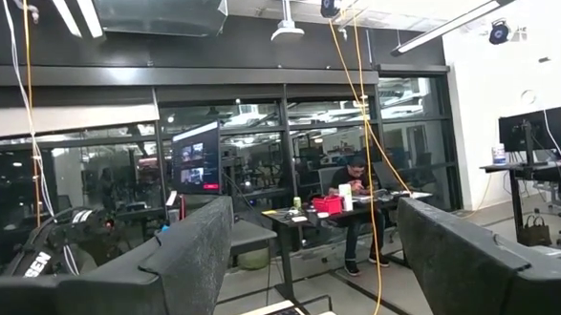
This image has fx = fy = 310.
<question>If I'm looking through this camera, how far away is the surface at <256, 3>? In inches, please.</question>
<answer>Approx. 143.9 in</answer>
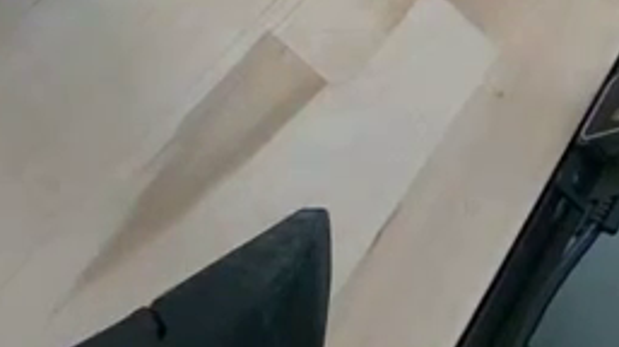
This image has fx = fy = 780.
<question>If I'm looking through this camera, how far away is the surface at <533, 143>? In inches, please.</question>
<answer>Approx. 13.2 in</answer>
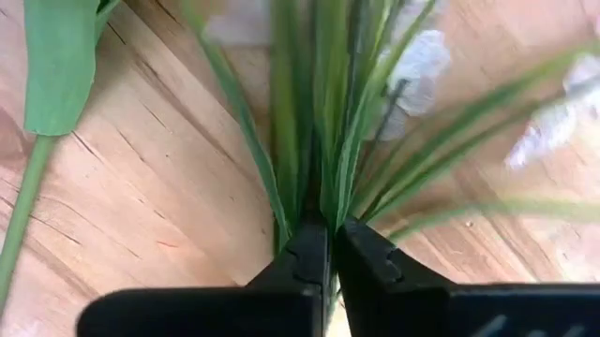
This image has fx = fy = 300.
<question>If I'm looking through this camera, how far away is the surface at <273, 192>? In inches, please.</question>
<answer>Approx. 4.4 in</answer>
